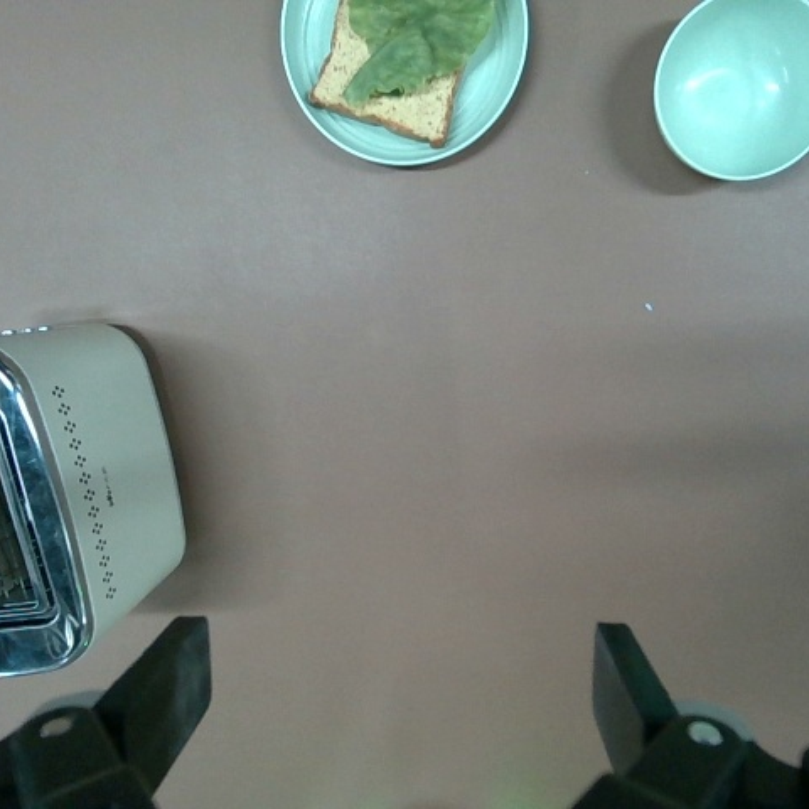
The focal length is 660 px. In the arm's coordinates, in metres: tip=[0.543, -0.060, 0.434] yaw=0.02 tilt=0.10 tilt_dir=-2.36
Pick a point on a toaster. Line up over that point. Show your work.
Toaster: at (36, 428)
Spot straight below the gripper: (468, 403)
Offset right in the image ≈ -0.288 m
Offset up in the image ≈ 0.012 m (measured in the arm's xy plane; from this camera angle, the point appears below the landing spot)
Image right, in the arm's axes = (cos(yaw), sin(yaw)) = (cos(0.02), sin(0.02)) = (1.000, 0.020)
Image up, in the arm's axes = (-sin(yaw), cos(yaw)) = (-0.020, 1.000)
Move = offset right × image right + offset up × image up = -0.288 × (1.000, 0.020) + 0.012 × (-0.020, 1.000) = (-0.288, 0.006) m
Goal = tip + move = (0.543, -0.060) + (-0.288, 0.006) = (0.255, -0.054) m
Distance to move = √((-0.288)² + 0.006²) = 0.288 m
Lined up before moving (within 0.02 m)? 0.288 ≥ 0.02, so no
